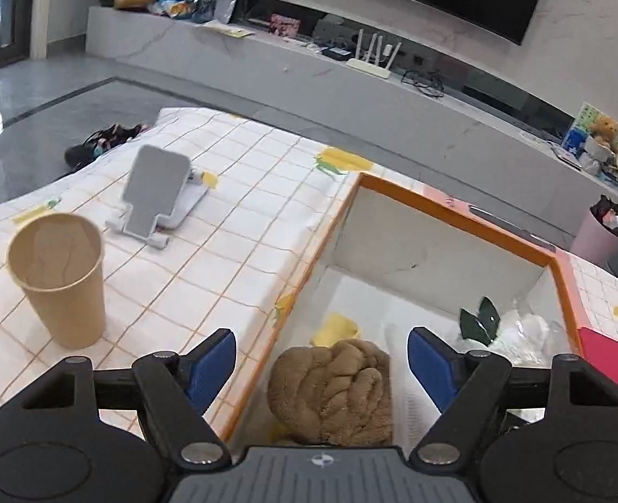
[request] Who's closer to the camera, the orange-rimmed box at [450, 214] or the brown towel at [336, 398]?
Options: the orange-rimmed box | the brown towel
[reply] the brown towel
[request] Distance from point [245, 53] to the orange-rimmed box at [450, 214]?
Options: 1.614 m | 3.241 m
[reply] 1.614 m
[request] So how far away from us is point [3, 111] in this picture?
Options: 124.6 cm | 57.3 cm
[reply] 124.6 cm
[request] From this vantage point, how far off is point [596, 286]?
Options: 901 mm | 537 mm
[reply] 537 mm
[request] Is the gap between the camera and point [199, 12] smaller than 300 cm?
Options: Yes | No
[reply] Yes
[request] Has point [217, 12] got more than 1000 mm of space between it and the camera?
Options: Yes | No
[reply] Yes
